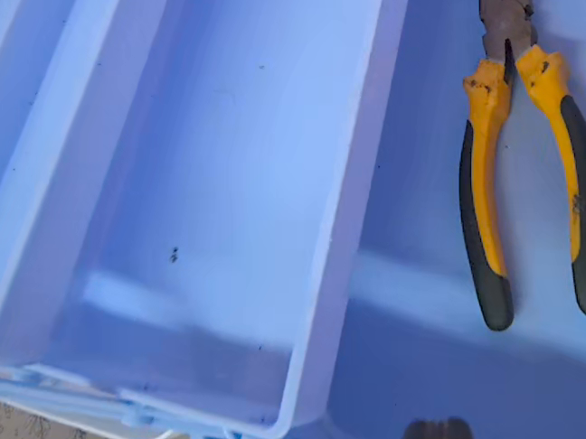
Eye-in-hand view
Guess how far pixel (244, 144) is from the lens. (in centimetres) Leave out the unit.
24.5
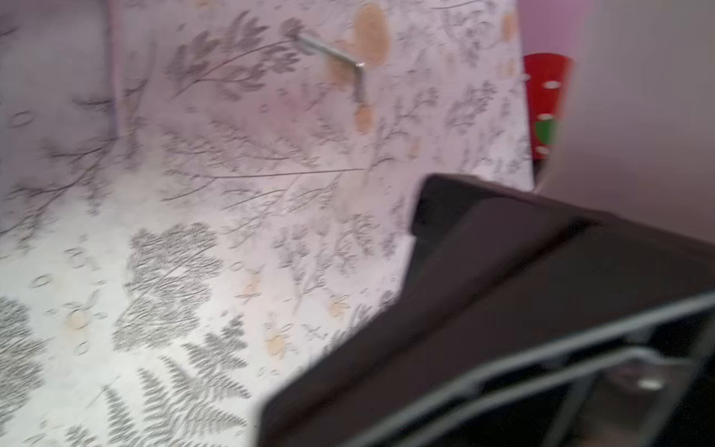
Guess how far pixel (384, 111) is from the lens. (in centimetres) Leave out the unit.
30.8
